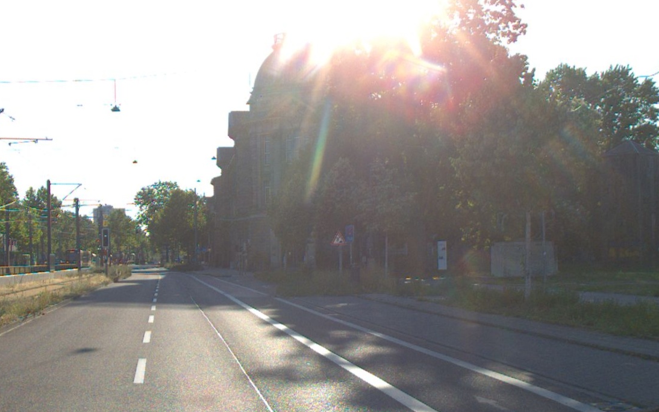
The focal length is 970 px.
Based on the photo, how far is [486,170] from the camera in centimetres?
2499

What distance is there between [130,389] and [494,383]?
180 inches

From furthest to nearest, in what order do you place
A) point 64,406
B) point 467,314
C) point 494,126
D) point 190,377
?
1. point 494,126
2. point 467,314
3. point 190,377
4. point 64,406

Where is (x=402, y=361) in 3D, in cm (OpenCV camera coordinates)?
(111, 227, 1489)

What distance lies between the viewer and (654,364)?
1414 cm

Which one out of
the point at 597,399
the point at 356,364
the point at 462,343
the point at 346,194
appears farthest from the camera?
the point at 346,194

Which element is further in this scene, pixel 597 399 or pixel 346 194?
pixel 346 194

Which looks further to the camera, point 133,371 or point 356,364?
point 356,364

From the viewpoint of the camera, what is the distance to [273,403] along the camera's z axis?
10.5 meters

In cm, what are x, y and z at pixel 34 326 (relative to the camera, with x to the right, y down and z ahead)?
(-668, 258, 2151)

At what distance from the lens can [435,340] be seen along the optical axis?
62.9ft

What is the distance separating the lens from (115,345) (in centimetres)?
1698

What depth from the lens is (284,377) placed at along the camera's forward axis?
12.7 m

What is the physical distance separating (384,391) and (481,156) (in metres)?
14.2

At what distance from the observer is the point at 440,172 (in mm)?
59633

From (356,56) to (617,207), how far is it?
73.2 feet

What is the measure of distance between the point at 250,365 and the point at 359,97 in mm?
53985

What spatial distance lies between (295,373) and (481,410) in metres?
3.51

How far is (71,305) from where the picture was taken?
1208 inches

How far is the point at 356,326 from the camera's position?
74.6 ft

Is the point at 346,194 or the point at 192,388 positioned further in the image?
the point at 346,194

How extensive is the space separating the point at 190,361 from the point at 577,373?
5.51 meters

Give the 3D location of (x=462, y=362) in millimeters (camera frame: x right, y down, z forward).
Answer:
(2021, 2266, 14839)
